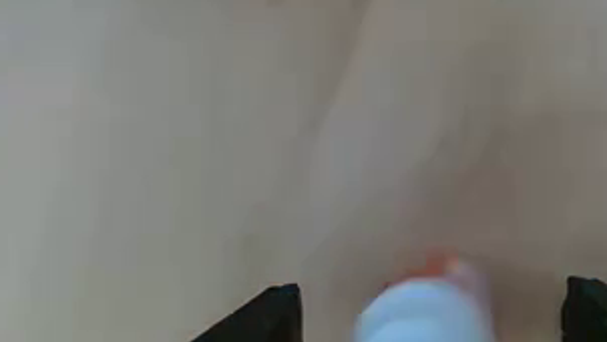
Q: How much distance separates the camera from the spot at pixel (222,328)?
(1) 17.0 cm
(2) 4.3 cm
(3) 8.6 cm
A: 3
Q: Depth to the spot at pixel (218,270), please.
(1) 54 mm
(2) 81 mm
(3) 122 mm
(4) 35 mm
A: 3
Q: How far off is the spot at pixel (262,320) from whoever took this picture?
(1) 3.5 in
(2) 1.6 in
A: 1
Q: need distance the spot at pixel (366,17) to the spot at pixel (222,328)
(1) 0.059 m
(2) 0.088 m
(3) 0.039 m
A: 1
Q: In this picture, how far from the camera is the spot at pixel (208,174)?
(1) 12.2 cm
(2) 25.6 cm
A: 1
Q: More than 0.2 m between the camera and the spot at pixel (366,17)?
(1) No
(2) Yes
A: 1
